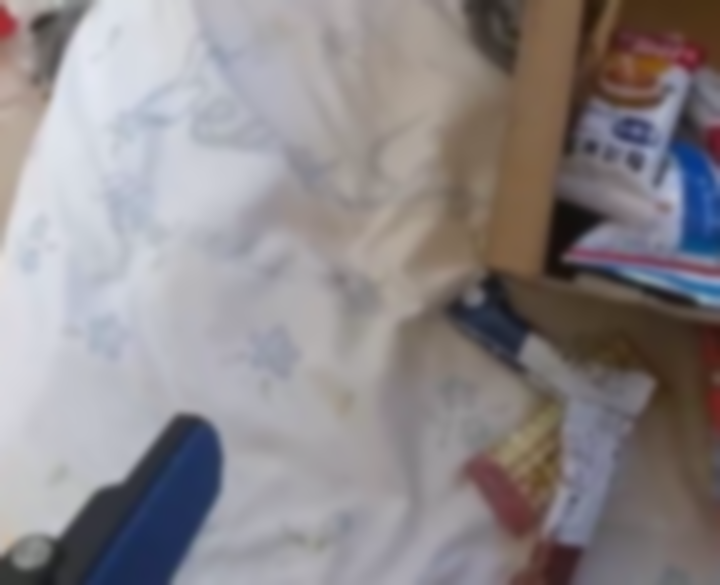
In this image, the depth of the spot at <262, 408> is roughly 24.2 centimetres.
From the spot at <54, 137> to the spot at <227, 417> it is 18.8 centimetres.
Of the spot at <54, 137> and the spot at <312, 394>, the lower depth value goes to the spot at <312, 394>.
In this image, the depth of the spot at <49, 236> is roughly 27.5 centimetres.
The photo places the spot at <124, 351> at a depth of 25.0 centimetres.
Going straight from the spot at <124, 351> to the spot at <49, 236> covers 7.8 centimetres.
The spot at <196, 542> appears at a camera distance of 22.1 centimetres.
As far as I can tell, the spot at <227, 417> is 24.1 centimetres from the camera.
